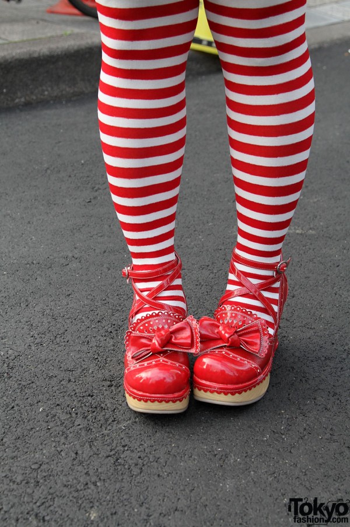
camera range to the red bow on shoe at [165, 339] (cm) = 123
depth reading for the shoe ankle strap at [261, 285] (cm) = 128
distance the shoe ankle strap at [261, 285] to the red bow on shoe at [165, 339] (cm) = 16
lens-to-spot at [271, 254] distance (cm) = 127
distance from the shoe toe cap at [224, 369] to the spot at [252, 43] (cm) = 43
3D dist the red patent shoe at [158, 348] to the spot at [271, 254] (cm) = 21
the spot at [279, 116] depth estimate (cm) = 119
